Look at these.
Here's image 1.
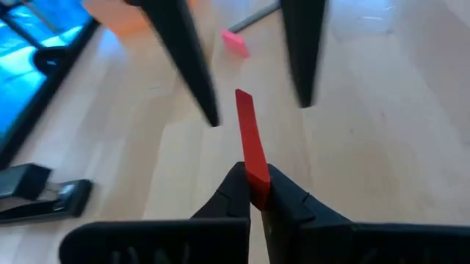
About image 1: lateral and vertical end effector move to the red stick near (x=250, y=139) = 0.5 cm left; 1.9 cm up
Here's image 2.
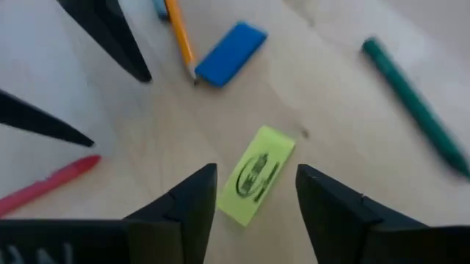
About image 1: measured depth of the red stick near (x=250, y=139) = 10.1 cm
